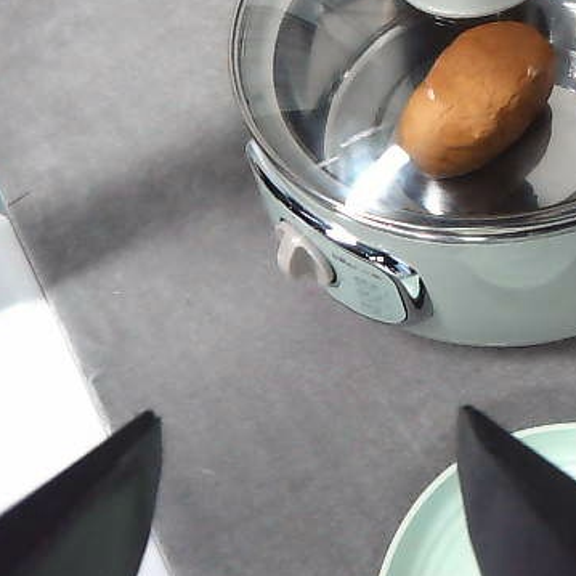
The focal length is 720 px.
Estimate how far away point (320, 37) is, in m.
0.41
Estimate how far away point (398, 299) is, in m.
0.33
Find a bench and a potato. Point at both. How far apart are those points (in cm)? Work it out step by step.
Bench: at (150, 164), depth ≈ 51.7 cm
Potato: at (477, 97), depth ≈ 35.2 cm
Offset in the image plane ≈ 19.4 cm
Depth offset = 51.7 - 35.2 = 16.5 cm
Total distance = sqrt(offset in the image plane^2 + depth offset^2) = sqrt(19.4^2 + 16.5^2) = 25.5 cm
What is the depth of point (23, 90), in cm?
58.4
